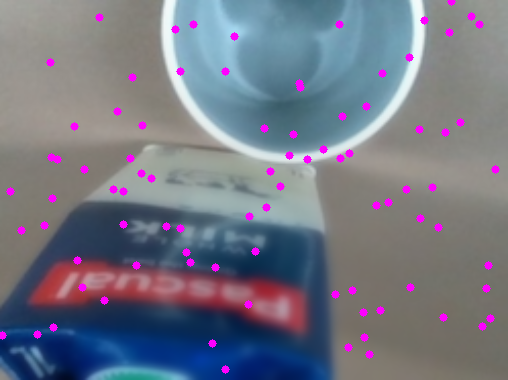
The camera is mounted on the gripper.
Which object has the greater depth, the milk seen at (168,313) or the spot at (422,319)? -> The spot at (422,319).
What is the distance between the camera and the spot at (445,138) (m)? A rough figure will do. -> 0.33 m.
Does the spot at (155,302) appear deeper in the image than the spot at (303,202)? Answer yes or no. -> No.
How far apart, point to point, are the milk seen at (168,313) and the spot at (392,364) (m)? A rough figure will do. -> 0.25 m.
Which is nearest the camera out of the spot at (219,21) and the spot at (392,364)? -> The spot at (219,21).
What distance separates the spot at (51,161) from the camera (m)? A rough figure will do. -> 0.34 m.
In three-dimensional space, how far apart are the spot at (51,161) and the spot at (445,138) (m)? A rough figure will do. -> 0.18 m.
